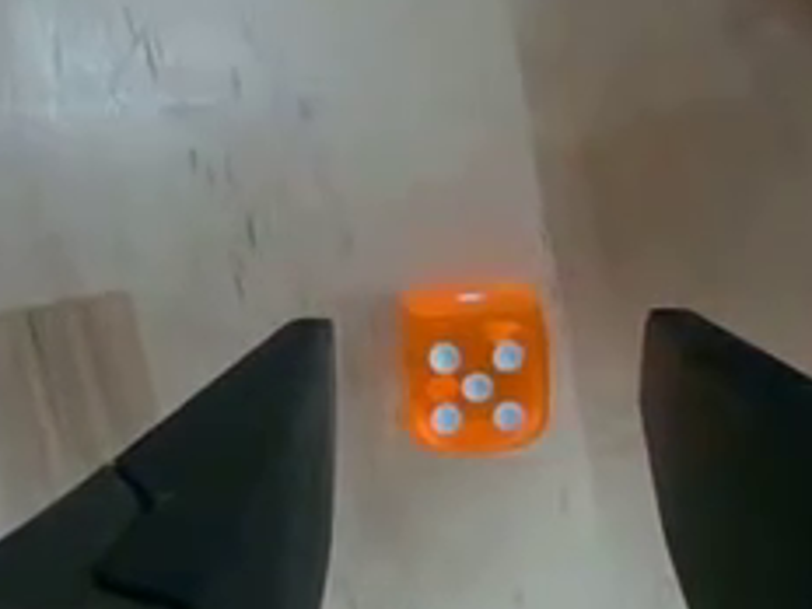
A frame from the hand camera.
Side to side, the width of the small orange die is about 1.5 cm.
